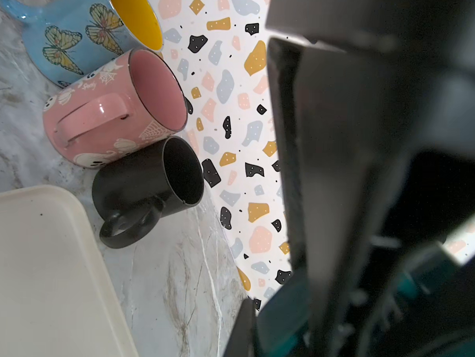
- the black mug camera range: 277 millimeters
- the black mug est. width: 77 millimeters
